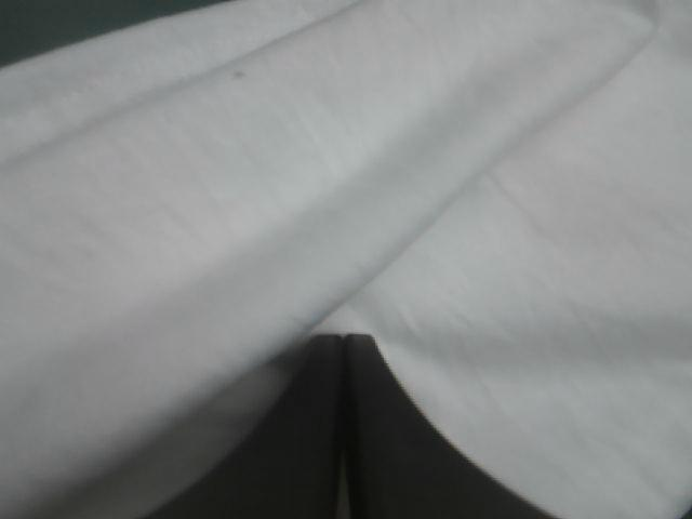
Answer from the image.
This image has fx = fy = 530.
A string stretched from the spot at (x=194, y=106) to the spot at (x=510, y=280) would measure 90 mm.
A string stretched from the spot at (x=444, y=171) to the spot at (x=55, y=34) would measure 94 mm.
A string stretched from the spot at (x=579, y=430) to the spot at (x=149, y=193) would measure 118 mm.
Between the spot at (x=510, y=280) and the spot at (x=147, y=466), the one more in the foreground is the spot at (x=147, y=466).
The spot at (x=55, y=34) sits 113 mm from the camera.
The photo places the spot at (x=194, y=106) at a depth of 123 mm.
As for the spot at (x=149, y=193) and the spot at (x=444, y=171), the farther away is the spot at (x=444, y=171).
Seen from the camera, the spot at (x=579, y=430) lies at a depth of 134 mm.
